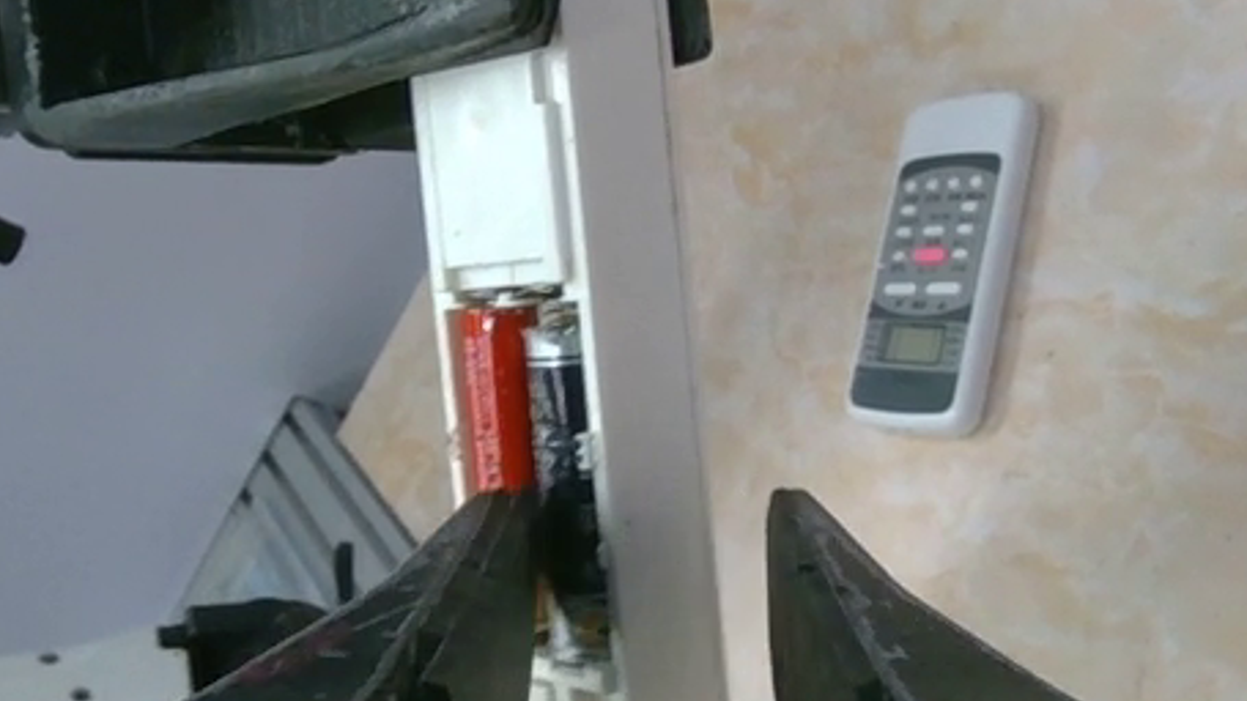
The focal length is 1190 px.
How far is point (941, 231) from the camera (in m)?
0.45
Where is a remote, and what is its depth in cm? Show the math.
Position in the image: (968, 143)
Edge pixels: (910, 432), (979, 94)
Size in the image = sqrt((979 - 910)^2 + (432 - 94)^2) = 345 px
Real size: about 13.4 cm
Depth = focal length * real size / size in the image = 1190 * 13.4 / 345 = 46.2 cm
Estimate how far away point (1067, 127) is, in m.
0.44
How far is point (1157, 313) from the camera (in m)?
0.40
